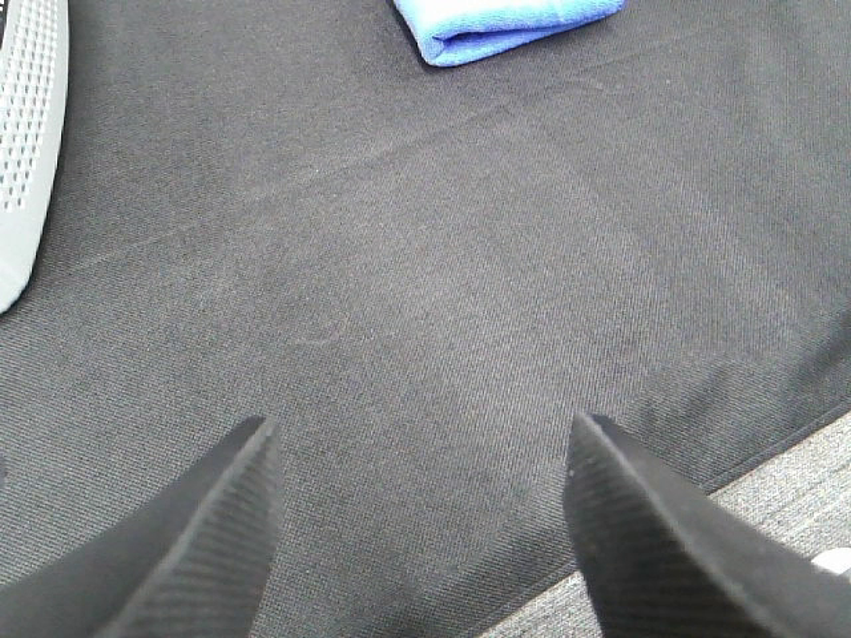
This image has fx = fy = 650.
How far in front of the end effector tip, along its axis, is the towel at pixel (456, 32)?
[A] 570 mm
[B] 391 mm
B

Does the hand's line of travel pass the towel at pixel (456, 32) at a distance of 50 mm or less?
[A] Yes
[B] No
B

